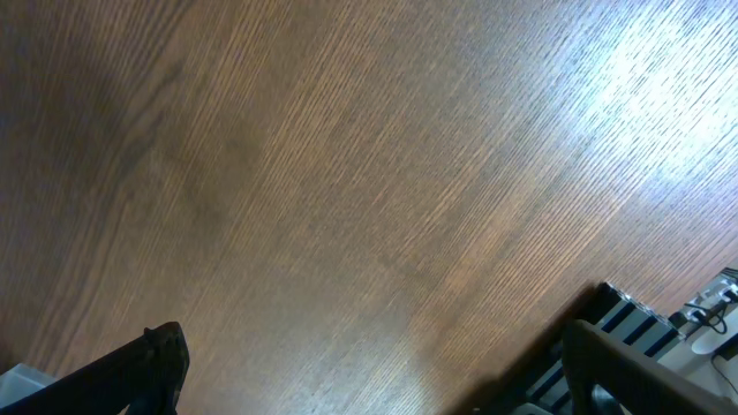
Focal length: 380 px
In camera coordinates, the spot at pixel <177, 274> has a depth of 11.2 inches.
The z-distance from the camera to the spot at pixel <58, 236> is 10.9 inches.
The spot at pixel <337, 127> has a depth from the camera of 9.4 inches.
The z-distance from the camera to the spot at pixel <555, 369> is 11.0 inches.
The straight-line distance between the spot at pixel <555, 369> and the spot at pixel <58, 236> is 15.2 inches.
